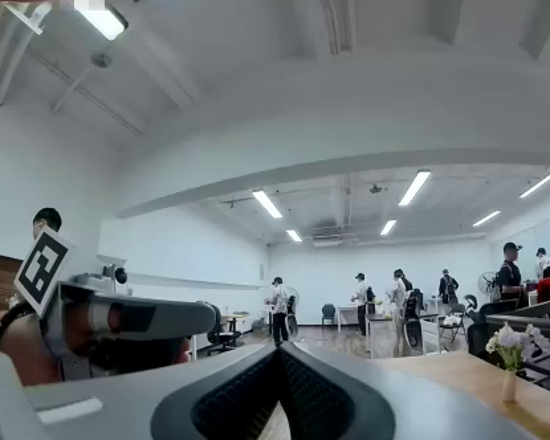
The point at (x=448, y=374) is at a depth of 0.7 metres.
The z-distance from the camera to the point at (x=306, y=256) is 6.2 metres.
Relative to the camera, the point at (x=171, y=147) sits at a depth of 2.0 metres.
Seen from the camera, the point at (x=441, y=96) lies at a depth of 1.3 metres.
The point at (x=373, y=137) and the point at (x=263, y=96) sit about 1.1 metres from each other.
